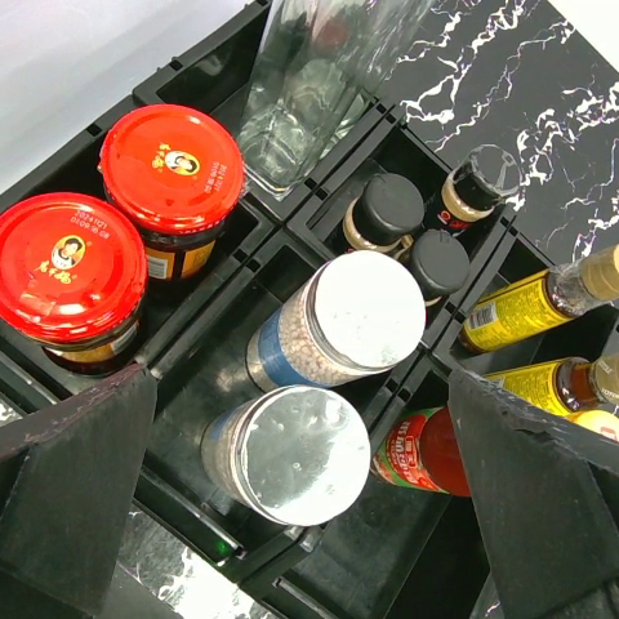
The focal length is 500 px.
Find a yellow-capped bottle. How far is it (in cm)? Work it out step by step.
Location: (551, 297)
Edges: (541, 271), (563, 322)
Size in the image = sqrt((563 - 541)^2 + (322 - 271)^2) = 56 px
Actual size: about 3.6 cm
Depth = focal length * actual size / size in the image = 500 * 3.6 / 56 = 32.1 cm
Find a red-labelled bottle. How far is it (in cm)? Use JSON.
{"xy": [417, 457], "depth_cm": 30.0}
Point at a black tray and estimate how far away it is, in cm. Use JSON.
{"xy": [400, 147], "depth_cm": 41.5}
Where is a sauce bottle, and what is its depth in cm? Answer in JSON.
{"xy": [569, 386], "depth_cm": 30.3}
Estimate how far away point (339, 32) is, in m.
0.24
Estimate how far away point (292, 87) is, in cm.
27.9
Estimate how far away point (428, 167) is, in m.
0.41
